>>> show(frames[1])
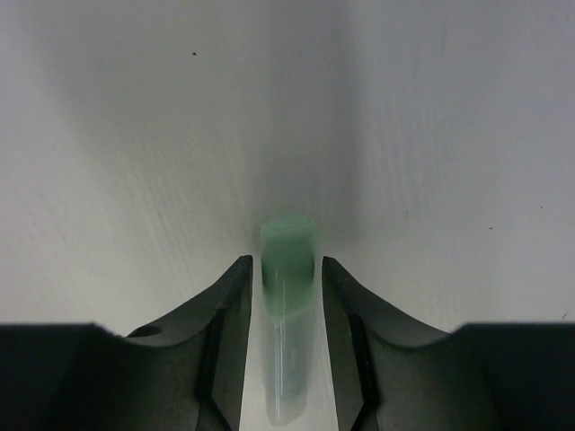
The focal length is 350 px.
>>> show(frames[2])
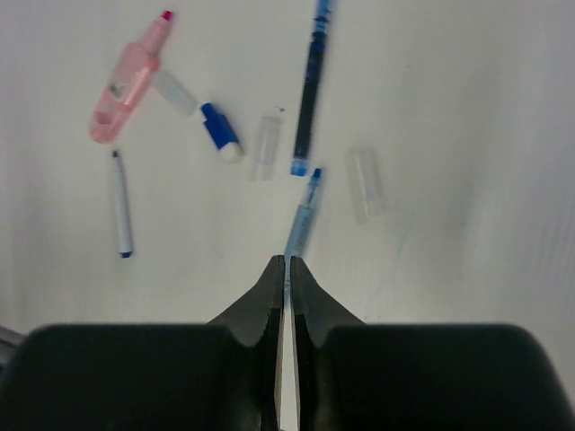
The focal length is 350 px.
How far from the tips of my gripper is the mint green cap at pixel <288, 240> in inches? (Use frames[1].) 0.6 in
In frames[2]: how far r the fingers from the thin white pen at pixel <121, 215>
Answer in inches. 7.7 in
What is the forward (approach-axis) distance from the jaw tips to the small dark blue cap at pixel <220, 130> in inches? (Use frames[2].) 4.5 in
